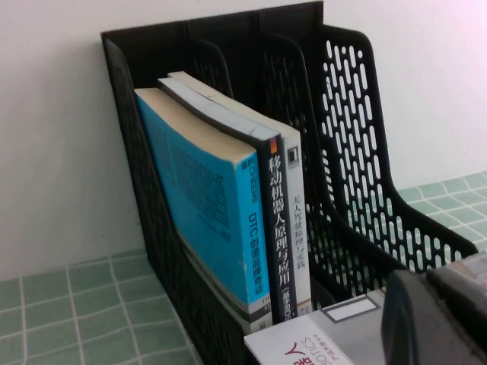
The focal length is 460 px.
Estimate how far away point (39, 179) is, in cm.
49.4
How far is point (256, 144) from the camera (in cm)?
27.2
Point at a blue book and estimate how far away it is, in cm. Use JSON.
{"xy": [208, 169], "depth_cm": 28.2}
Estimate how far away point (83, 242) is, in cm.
55.0
